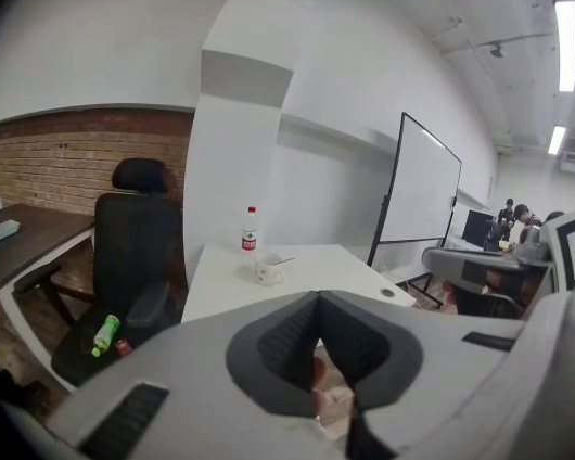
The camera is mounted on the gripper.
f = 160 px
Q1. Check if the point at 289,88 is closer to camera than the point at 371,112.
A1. Yes.

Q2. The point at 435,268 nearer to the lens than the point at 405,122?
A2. Yes.

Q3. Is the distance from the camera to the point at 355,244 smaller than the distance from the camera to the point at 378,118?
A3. No.

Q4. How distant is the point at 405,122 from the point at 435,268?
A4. About 113.2 cm.

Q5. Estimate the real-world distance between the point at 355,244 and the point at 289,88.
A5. About 125.0 cm.

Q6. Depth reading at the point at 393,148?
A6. About 97.1 cm.

